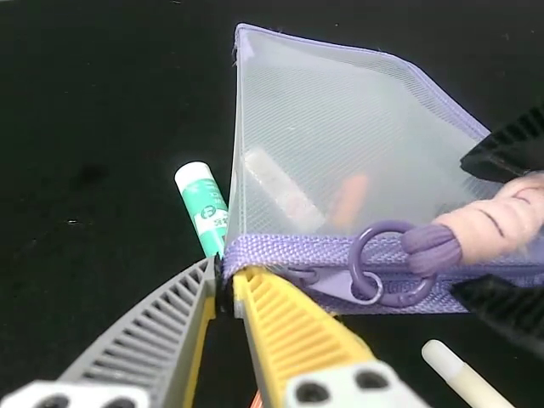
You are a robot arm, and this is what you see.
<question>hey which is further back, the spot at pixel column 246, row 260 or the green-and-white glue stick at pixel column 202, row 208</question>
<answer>The green-and-white glue stick at pixel column 202, row 208.</answer>
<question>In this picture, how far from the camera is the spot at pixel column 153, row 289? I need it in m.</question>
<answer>About 0.190 m.</answer>
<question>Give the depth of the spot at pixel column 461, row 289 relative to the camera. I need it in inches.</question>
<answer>About 5.8 in.</answer>
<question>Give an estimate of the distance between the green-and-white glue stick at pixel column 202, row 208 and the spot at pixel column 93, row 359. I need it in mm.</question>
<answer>About 110 mm.</answer>
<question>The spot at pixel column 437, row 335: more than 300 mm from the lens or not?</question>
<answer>No.</answer>
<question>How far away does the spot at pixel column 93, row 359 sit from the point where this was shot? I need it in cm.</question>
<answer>About 8.5 cm.</answer>
